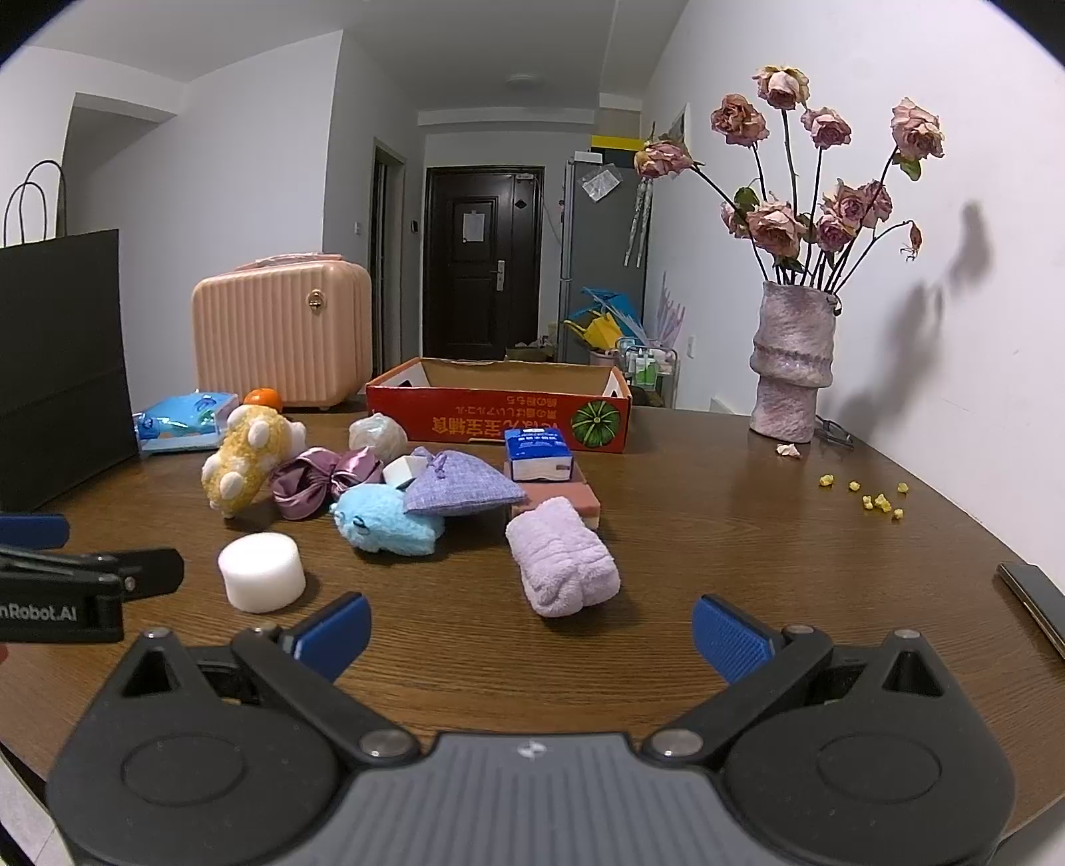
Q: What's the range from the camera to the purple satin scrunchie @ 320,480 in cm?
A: 42.5 centimeters
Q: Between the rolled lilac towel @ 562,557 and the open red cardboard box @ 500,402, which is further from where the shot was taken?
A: the open red cardboard box
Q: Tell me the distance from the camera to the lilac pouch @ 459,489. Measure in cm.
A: 37.4 centimeters
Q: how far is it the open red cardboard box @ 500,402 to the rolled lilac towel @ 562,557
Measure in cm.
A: 33.0 centimeters
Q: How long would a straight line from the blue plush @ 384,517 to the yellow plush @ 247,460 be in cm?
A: 15.0 centimeters
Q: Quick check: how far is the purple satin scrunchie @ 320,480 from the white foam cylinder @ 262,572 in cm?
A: 15.8 centimeters
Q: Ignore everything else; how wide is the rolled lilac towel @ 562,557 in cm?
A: 5.3 centimeters
